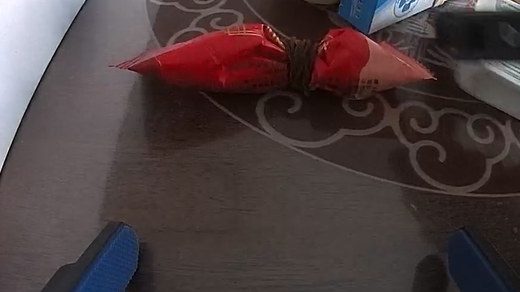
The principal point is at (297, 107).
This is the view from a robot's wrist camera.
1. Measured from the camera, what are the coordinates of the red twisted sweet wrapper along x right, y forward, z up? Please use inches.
(-0.7, 5.6, 1.0)
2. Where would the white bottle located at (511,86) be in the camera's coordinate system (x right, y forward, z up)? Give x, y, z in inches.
(4.0, 5.8, 0.6)
